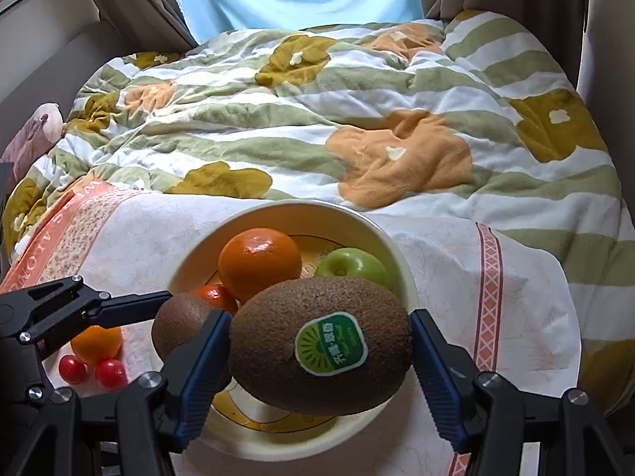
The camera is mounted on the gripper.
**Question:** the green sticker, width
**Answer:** Best guess: 2 cm.

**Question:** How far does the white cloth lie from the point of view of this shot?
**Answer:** About 21 cm.

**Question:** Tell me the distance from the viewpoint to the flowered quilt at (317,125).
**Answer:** Looks like 67 cm.

